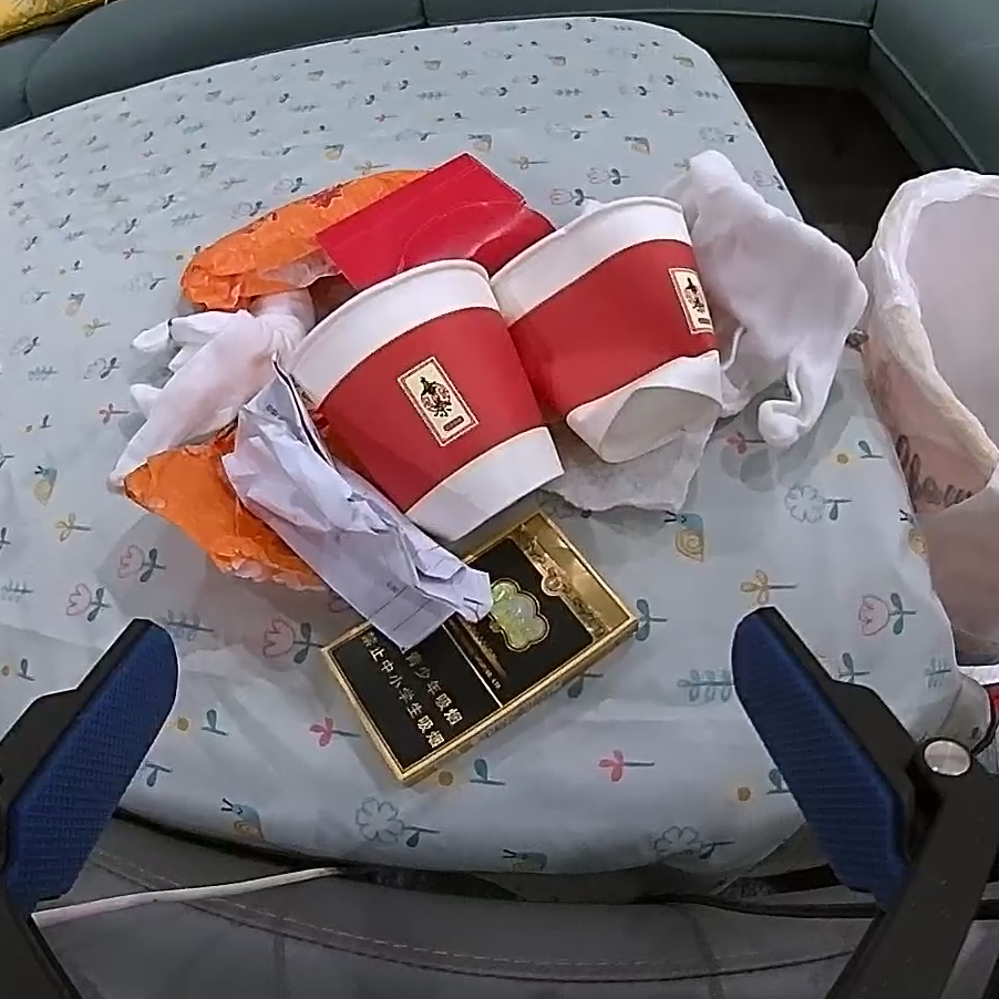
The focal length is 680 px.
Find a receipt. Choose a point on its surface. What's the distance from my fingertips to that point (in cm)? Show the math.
Where the fingertips would meet: at (439, 610), depth ~ 13.1 cm
Receipt: at (320, 505), depth ~ 21.4 cm
Ahead = object depth - fingertip depth = 21.4 - 13.1 = 8.3 cm
Right of the fingertips ~ -3.8 cm
Down from the fingertips ~ -1.2 cm
Distance = sqrt(ahead**2 + right**2 + down**2) = sqrt(8.3**2 + (-3.8)**2 + (-1.2)**2) = 9.2 cm
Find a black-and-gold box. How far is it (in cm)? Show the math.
Pixel: (424, 701)
Edge pixels: (361, 720), (593, 570)
Span in pixels = sqrt((593 - 361)**2 + (720 - 570)**2) = 276 px
Actual span ~ 9.5 cm
Distance from the camera = focal length * actual span / span in pixels = 680 * 9.5 / 276 = 23.4 cm
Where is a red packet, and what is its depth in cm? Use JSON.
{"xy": [455, 210], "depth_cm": 30.6}
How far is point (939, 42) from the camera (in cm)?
58.8
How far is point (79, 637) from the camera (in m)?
0.259
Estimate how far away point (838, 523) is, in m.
0.230
